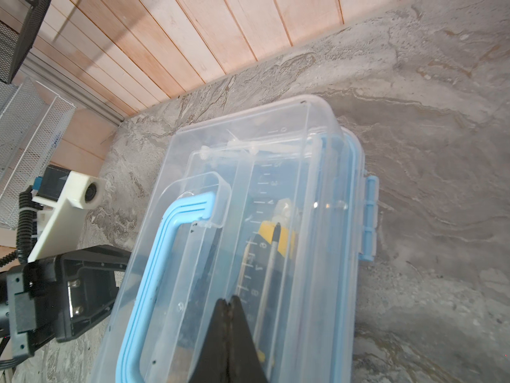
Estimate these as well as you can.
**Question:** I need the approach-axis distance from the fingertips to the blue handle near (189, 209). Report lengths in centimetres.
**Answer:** 7

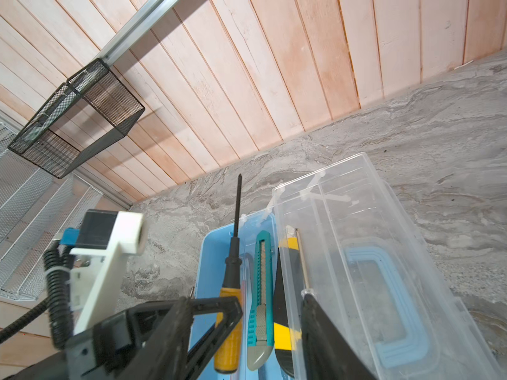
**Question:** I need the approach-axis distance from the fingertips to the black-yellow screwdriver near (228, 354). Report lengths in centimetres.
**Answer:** 3

